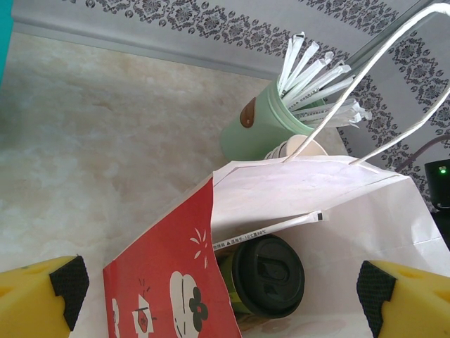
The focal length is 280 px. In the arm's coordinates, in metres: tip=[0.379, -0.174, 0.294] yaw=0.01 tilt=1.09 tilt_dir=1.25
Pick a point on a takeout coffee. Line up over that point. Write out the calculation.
Takeout coffee: at (263, 276)
Spot straight below the gripper: (85, 314)
Offset right in the picture ≈ 0.140 m
Offset up in the picture ≈ 0.035 m
Picture right, in the arm's axes = (cos(yaw), sin(yaw)) = (cos(0.01), sin(0.01)) = (1.000, 0.010)
Picture up, in the arm's axes = (-sin(yaw), cos(yaw)) = (-0.010, 1.000)
Move = offset right · picture right + offset up · picture up = 0.140 · (1.000, 0.010) + 0.035 · (-0.010, 1.000) = (0.140, 0.036) m
New position = tip + move = (0.379, -0.174) + (0.140, 0.036) = (0.519, -0.138) m
Length of the move = √(0.140² + 0.036²) = 0.145 m
Lined up before the move (within 0.02 m)? 0.145 ≥ 0.02, so no
